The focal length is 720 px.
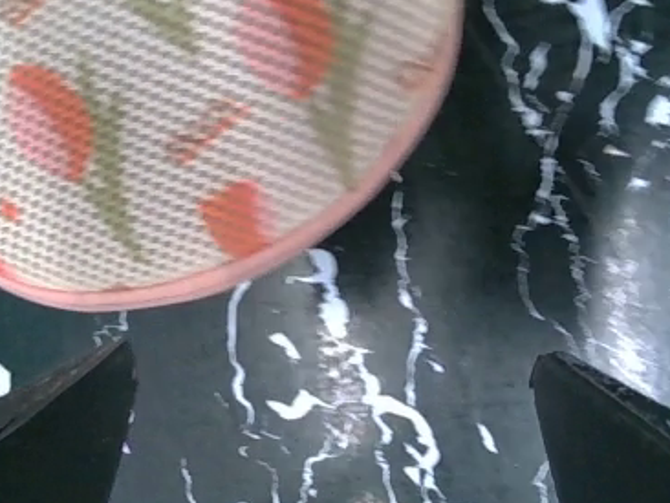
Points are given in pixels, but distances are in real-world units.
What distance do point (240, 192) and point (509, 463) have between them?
119mm

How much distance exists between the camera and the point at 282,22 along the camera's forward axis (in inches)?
6.51

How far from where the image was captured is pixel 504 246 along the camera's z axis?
0.681ft

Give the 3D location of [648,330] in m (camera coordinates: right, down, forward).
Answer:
(0.090, 0.023, 0.203)

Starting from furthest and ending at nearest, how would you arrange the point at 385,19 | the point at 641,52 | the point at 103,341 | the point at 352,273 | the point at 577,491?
the point at 103,341, the point at 352,273, the point at 641,52, the point at 385,19, the point at 577,491

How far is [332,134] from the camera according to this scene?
172mm

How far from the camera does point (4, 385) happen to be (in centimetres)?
25.6

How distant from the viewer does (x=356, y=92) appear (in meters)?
0.17

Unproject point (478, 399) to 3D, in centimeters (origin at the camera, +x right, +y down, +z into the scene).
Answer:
(4.4, 4.6, 21.8)

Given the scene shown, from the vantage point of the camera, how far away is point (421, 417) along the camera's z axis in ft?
0.73

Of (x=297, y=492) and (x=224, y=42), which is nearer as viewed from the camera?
(x=224, y=42)

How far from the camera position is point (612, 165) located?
7.75 inches

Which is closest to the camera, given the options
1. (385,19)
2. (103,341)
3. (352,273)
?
(385,19)

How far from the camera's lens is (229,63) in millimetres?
169

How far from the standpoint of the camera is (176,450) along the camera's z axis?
0.24 metres

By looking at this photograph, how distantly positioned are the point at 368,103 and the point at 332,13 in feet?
0.07

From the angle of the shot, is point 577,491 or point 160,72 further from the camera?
point 160,72

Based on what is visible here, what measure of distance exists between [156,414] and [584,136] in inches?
6.46

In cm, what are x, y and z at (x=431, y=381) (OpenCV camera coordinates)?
(3.0, 4.0, 22.0)

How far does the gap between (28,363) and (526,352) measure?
6.72 inches

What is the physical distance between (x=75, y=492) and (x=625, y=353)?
15.5cm

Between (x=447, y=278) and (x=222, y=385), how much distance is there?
0.08 m

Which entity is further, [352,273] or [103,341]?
[103,341]
